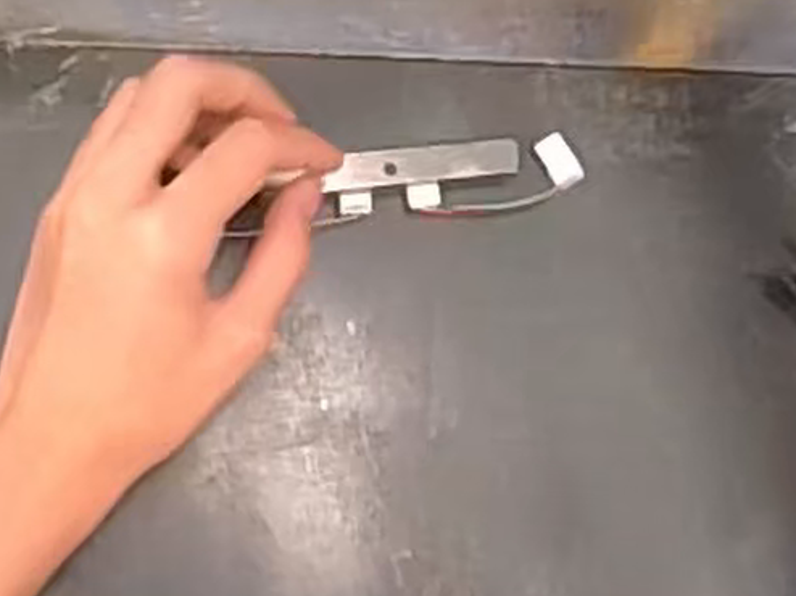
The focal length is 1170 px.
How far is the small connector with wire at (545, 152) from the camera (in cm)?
43.9
